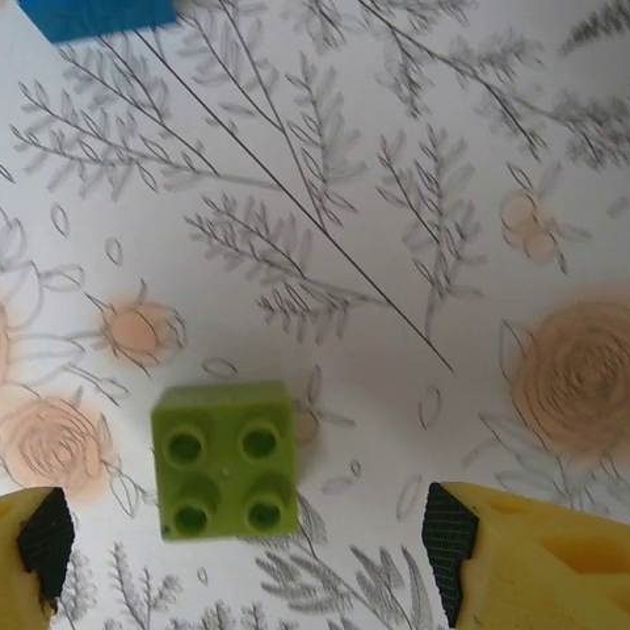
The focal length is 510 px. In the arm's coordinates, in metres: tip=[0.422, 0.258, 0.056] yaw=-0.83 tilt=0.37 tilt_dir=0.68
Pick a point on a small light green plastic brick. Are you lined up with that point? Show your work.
Small light green plastic brick: at (225, 457)
Going straight down, the gripper lands at: (245, 469)
Error right in the picture ≈ -0.004 m
Error up in the picture ≈ 0.003 m
Picture right, in the arm's axes = (cos(yaw), sin(yaw)) = (cos(-0.83), sin(-0.83)) = (0.675, -0.738)
Picture up, in the arm's axes = (-sin(yaw), cos(yaw)) = (0.738, 0.675)
Move = error right × picture right + error up × picture up = -0.004 × (0.675, -0.738) + 0.003 × (0.738, 0.675) = (0.000, 0.005) m
Goal = tip + move = (0.422, 0.258) + (0.000, 0.005) = (0.422, 0.263) m
Distance to move = √(0.000² + 0.005²) = 0.005 m
Lined up (within 0.02 m)? 0.005 < 0.02, so yes
